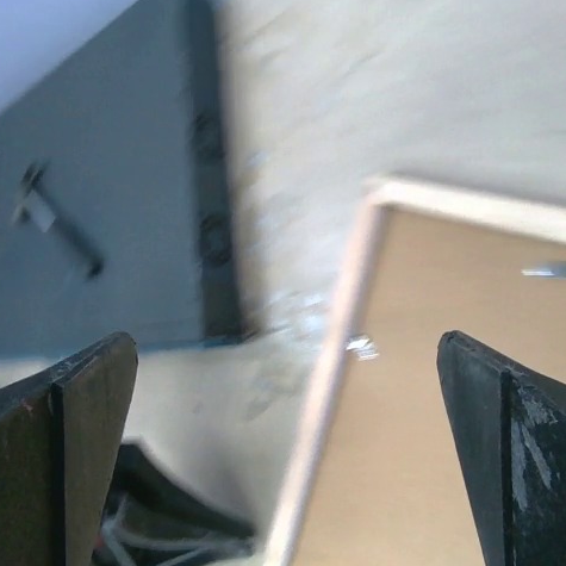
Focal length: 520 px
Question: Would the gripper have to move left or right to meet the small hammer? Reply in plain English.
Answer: Aligning the TCP with the small hammer requires a shift to the left.

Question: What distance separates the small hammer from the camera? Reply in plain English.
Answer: Looking through the camera, the small hammer is about 50.6 cm away.

